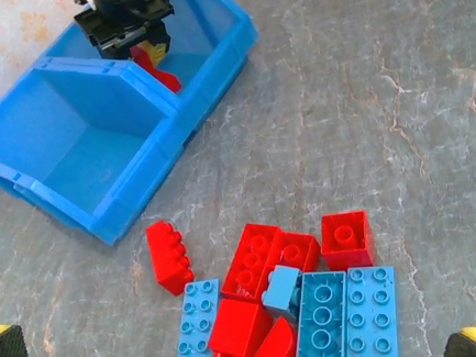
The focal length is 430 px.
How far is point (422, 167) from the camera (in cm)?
35.4
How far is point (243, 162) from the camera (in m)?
0.450
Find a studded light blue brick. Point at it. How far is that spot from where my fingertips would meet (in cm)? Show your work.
Where the fingertips would meet: pixel (235, 346), depth ≈ 9.4 cm
Studded light blue brick: pixel (371, 305), depth ≈ 28.9 cm
Ahead = object depth - fingertip depth = 28.9 - 9.4 = 19.5 cm
Right of the fingertips ≈ 9.3 cm
Down from the fingertips ≈ 4.5 cm
Total distance = √(ahead² + right² + down²) = √(19.5² + 9.3² + 4.5²) = 22.1 cm
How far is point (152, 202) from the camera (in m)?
0.475
